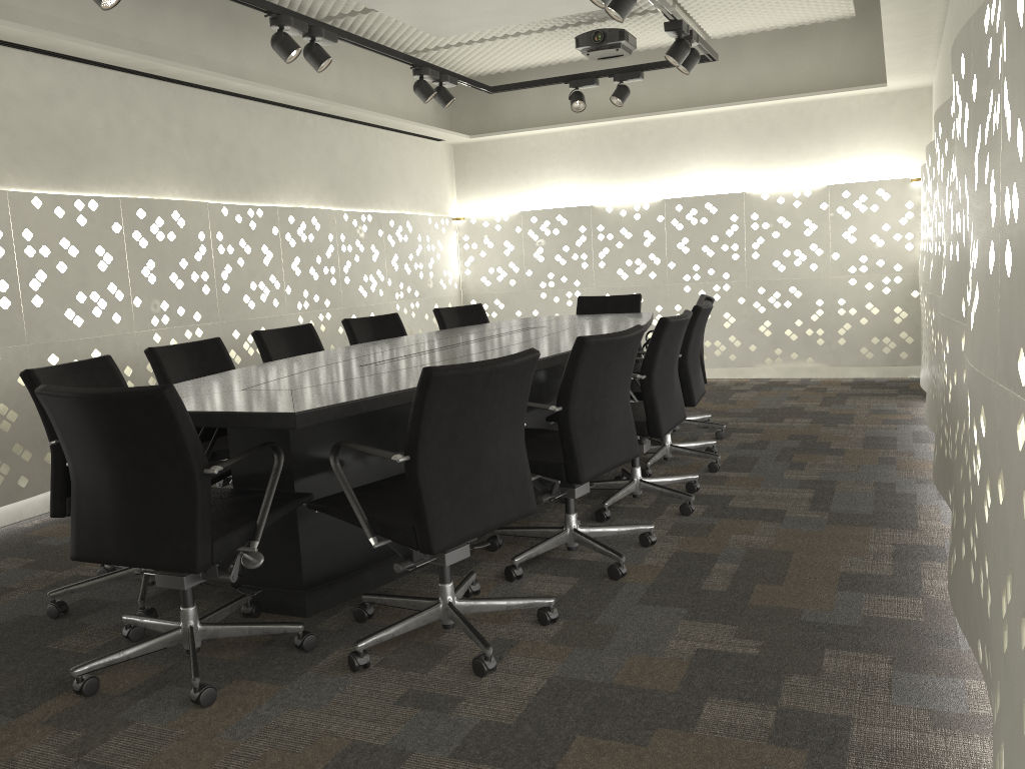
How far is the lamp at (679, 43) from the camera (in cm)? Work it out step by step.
Edges: (677, 19), (678, 67)
True size ~ 23.1 cm
Size in pixels = sqrt((678 - 677)**2 + (67 - 19)**2) = 48 px
Focal length ~ 890 px
Distance = focal length * true size / size in pixels = 890 * 23.1 / 48 = 428.3 cm
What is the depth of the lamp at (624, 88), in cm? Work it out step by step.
Edges: (642, 71), (615, 106)
True size ~ 26.3 cm
Size in pixels = sqrt((642 - 615)**2 + (106 - 71)**2) = 44 px
Distance = focal length * true size / size in pixels = 890 * 26.3 / 44 = 532.0 cm
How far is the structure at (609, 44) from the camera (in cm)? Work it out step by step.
Edges: (576, 48), (635, 38)
True size ~ 38.3 cm
Size in pixels = sqrt((635 - 576)**2 + (48 - 38)**2) = 60 px
Distance = focal length * true size / size in pixels = 890 * 38.3 / 60 = 568.1 cm
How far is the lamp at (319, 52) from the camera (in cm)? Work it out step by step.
Edges: (310, 26), (323, 71)
True size ~ 21.2 cm
Size in pixels = sqrt((323 - 310)**2 + (71 - 26)**2) = 47 px
Distance = focal length * true size / size in pixels = 890 * 21.2 / 47 = 401.4 cm
